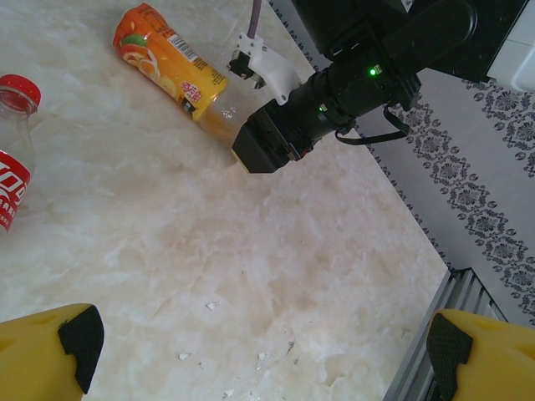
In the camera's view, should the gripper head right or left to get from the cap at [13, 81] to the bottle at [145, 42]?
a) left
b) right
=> b
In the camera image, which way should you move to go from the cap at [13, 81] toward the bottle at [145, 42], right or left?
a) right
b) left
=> a
